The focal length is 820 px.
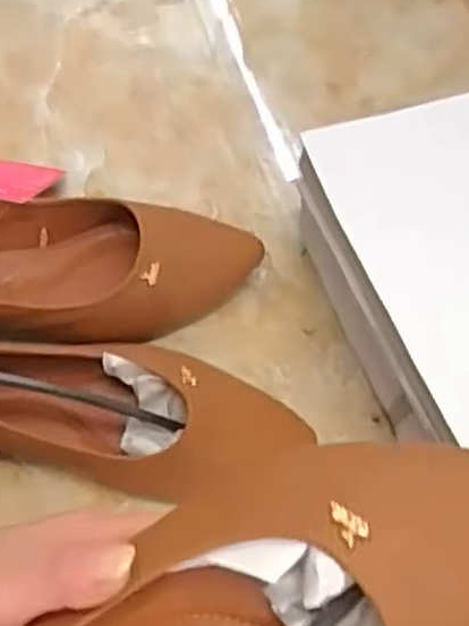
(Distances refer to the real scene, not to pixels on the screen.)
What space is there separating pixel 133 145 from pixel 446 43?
245 mm

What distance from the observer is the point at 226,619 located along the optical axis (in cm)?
30.0

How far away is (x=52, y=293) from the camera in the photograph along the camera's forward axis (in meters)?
0.48

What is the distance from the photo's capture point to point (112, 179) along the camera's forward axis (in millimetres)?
534

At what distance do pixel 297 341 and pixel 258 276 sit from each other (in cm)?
4.8

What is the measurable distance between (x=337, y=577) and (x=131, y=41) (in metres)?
0.46

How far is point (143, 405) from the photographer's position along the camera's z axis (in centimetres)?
43.0

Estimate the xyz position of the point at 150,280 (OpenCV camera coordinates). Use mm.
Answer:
(-48, -19, 458)

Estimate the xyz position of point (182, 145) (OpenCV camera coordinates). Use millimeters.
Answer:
(-37, -117, 568)

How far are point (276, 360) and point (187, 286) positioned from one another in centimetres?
7.1

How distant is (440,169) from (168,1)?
269mm

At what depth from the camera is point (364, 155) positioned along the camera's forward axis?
470mm

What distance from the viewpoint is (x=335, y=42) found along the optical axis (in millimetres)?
607

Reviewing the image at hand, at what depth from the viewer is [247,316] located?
506 mm

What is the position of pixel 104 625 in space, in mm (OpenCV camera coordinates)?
(-48, 116, 301)

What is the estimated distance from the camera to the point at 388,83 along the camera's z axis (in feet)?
1.93

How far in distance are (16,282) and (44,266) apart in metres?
0.02

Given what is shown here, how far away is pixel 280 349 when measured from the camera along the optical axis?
496mm
